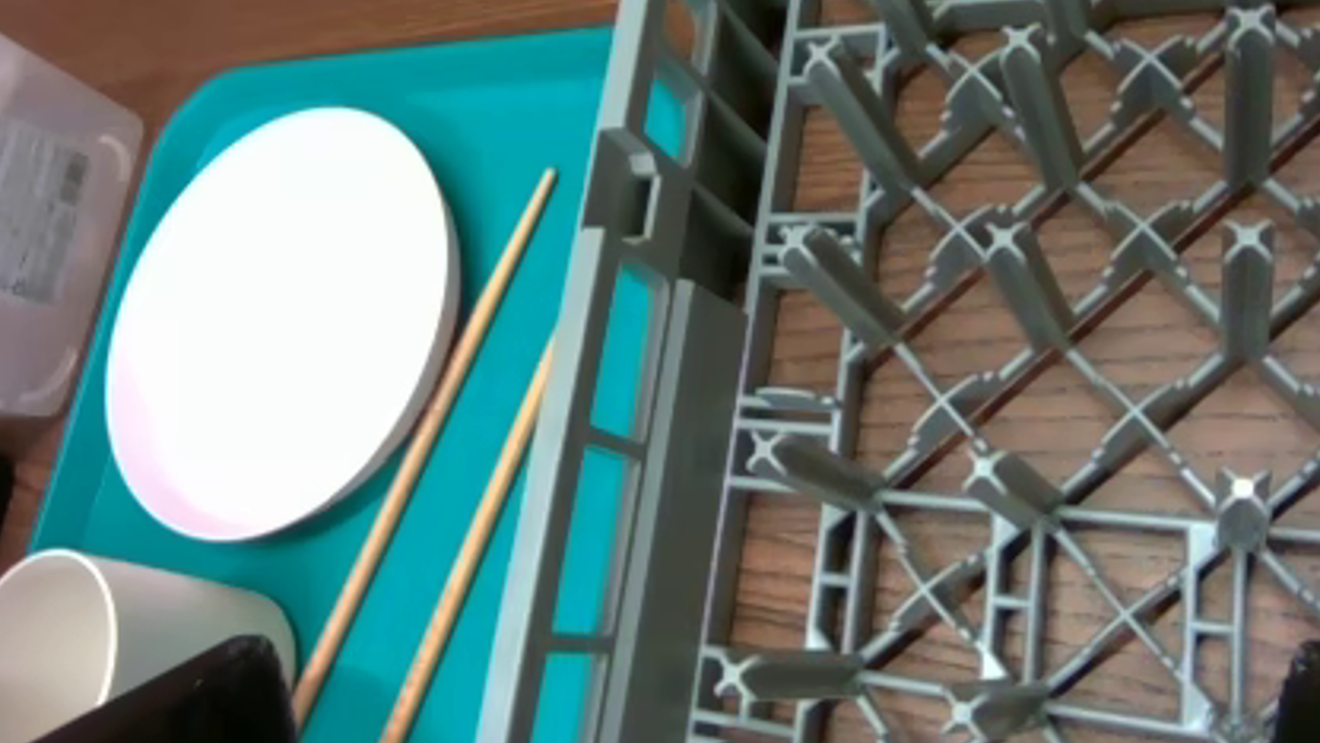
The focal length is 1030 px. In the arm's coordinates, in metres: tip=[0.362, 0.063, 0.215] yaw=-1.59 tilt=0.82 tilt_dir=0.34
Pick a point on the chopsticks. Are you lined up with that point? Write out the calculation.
Chopsticks: at (433, 417)
Spot straight below the gripper: (1055, 677)
Offset right in the picture ~ -0.229 m
Offset up in the picture ~ 0.093 m
Picture right, in the arm's axes = (cos(yaw), sin(yaw)) = (cos(-1.59), sin(-1.59)) = (-0.019, -1.000)
Picture up, in the arm's axes = (-sin(yaw), cos(yaw)) = (1.000, -0.019)
Move = offset right * picture right + offset up * picture up = -0.229 * (-0.019, -1.000) + 0.093 * (1.000, -0.019) = (0.097, 0.227) m
Goal = tip + move = (0.362, 0.063) + (0.097, 0.227) = (0.459, 0.290) m
Length of the move = sqrt(0.097**2 + 0.227**2) = 0.247 m
Lined up (within 0.02 m)? 0.247 >= 0.02, so no
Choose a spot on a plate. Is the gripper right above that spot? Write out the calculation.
Plate: at (280, 322)
Spot straight below the gripper: (1055, 677)
Offset right in the picture ~ -0.322 m
Offset up in the picture ~ 0.144 m
Picture right, in the arm's axes = (cos(yaw), sin(yaw)) = (cos(-1.59), sin(-1.59)) = (-0.019, -1.000)
Picture up, in the arm's axes = (-sin(yaw), cos(yaw)) = (1.000, -0.019)
Move = offset right * picture right + offset up * picture up = -0.322 * (-0.019, -1.000) + 0.144 * (1.000, -0.019) = (0.150, 0.319) m
Goal = tip + move = (0.362, 0.063) + (0.150, 0.319) = (0.512, 0.382) m
Length of the move = sqrt(0.150**2 + 0.319**2) = 0.353 m
Lined up (within 0.02 m)? 0.353 >= 0.02, so no
